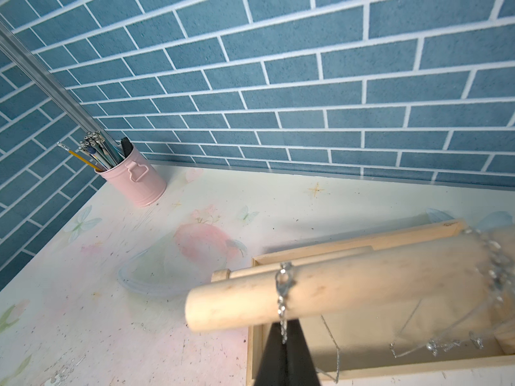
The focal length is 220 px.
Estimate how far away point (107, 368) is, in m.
0.335
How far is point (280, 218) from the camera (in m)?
0.423
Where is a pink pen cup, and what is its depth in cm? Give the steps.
Location: (134, 177)
Edges: (119, 163), (154, 201)
Apparent size = √((154 - 119)² + (201 - 163)²) = 52 px
Actual size ≈ 11.3 cm
Distance = focal length · actual size / apparent size = 220 · 11.3 / 52 = 47.8 cm
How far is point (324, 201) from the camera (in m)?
0.420
